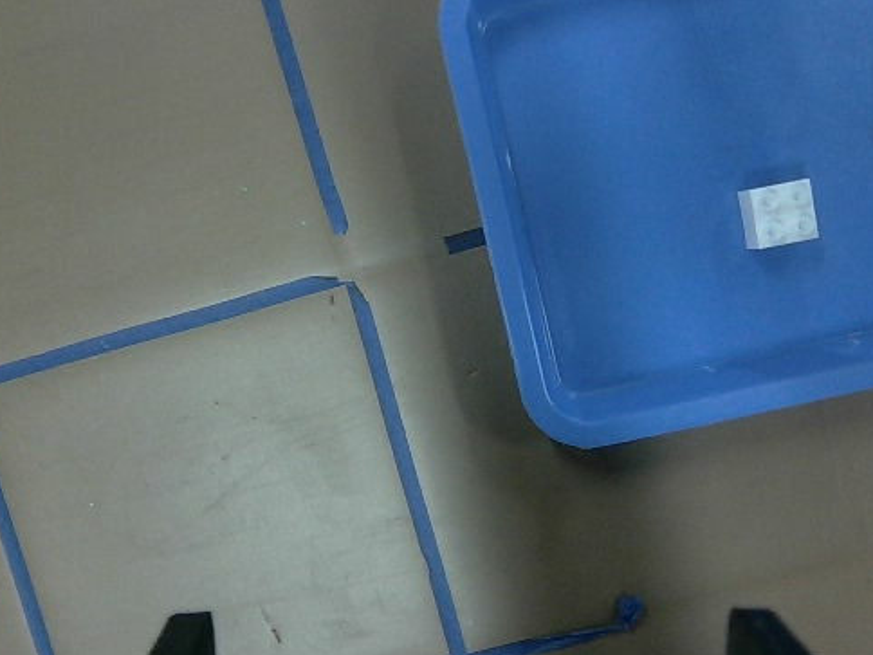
Tell the distance of the fingers tips to the block at (780, 217). (in mm) about 356 mm
